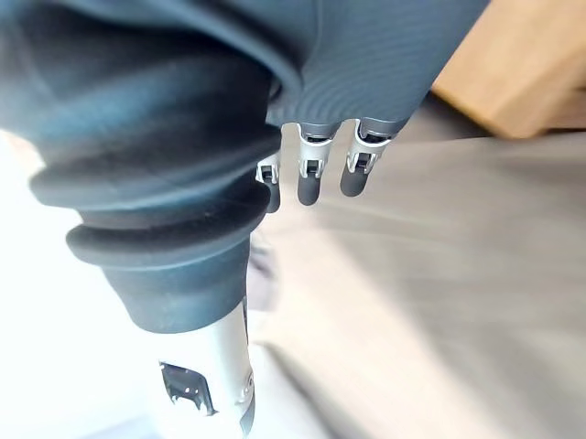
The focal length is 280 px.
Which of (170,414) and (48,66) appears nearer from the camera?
(48,66)

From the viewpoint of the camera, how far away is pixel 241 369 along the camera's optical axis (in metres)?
0.084

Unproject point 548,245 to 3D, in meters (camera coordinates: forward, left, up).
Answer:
(0.240, -0.230, -0.013)

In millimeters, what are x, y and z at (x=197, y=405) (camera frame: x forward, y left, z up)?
(81, 26, -52)

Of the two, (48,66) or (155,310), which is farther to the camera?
(155,310)

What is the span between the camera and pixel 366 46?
62mm

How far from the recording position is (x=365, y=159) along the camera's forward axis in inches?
6.06

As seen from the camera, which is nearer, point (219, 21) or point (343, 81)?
point (219, 21)

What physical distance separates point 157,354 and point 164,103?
64mm

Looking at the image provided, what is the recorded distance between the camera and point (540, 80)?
227mm

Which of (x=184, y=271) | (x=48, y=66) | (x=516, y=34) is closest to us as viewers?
(x=48, y=66)

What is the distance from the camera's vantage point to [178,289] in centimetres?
6.3

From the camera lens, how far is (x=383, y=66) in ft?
0.224

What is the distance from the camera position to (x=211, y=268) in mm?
63

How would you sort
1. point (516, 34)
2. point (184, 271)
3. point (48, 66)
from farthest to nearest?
point (516, 34)
point (184, 271)
point (48, 66)

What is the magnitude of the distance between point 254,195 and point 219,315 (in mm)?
32

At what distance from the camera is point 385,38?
0.060 meters

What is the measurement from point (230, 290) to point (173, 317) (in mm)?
15

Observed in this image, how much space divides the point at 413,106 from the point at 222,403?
0.110 metres

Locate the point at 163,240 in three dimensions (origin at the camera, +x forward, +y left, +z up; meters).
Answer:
(0.054, 0.024, -0.002)

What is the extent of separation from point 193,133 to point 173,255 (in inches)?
0.94

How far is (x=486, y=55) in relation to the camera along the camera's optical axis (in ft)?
0.709

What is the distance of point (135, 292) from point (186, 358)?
24 mm
